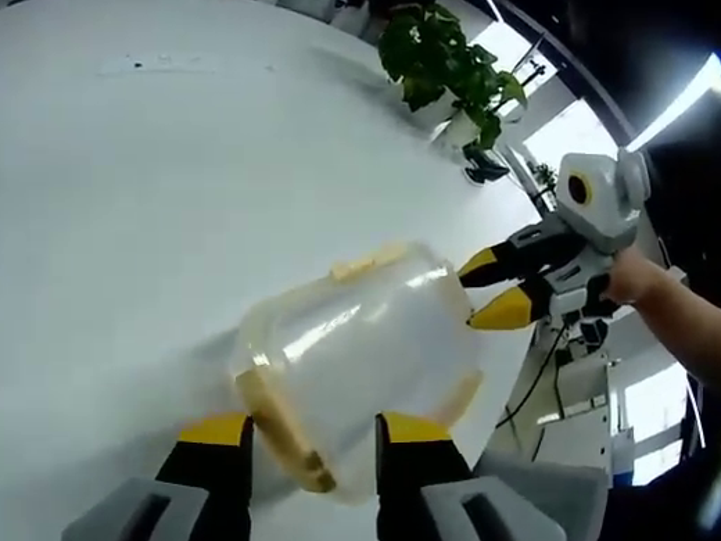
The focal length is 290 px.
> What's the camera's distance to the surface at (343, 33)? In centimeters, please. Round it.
About 84 centimeters from the camera.
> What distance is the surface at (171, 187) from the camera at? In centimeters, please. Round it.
Close to 19 centimeters.
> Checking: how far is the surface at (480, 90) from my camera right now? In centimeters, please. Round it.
About 51 centimeters from the camera.
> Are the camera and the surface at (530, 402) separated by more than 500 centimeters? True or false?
false
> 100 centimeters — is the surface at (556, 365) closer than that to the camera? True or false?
false
